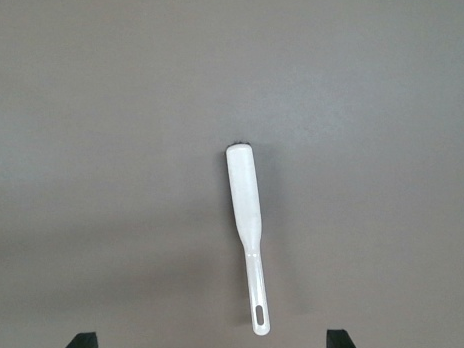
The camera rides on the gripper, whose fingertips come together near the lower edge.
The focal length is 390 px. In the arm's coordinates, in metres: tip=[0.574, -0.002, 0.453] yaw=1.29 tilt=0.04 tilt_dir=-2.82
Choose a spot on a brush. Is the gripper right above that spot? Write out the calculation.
Brush: pixel (247, 217)
Spot straight below the gripper: (234, 213)
Gap right in the picture ≈ 0.018 m
Gap up in the picture ≈ -0.005 m
Picture right, in the arm's axes = (cos(yaw), sin(yaw)) = (cos(1.29), sin(1.29)) = (0.277, 0.961)
Picture up, in the arm's axes = (-sin(yaw), cos(yaw)) = (-0.961, 0.277)
Move = gap right · picture right + gap up · picture up = 0.018 · (0.277, 0.961) + (-0.005) · (-0.961, 0.277) = (0.010, 0.016) m
Goal = tip + move = (0.574, -0.002) + (0.010, 0.016) = (0.584, 0.014) m
Length of the move = √(0.010² + 0.016²) = 0.019 m
Lined up (within 0.02 m)? 0.019 < 0.02, so yes
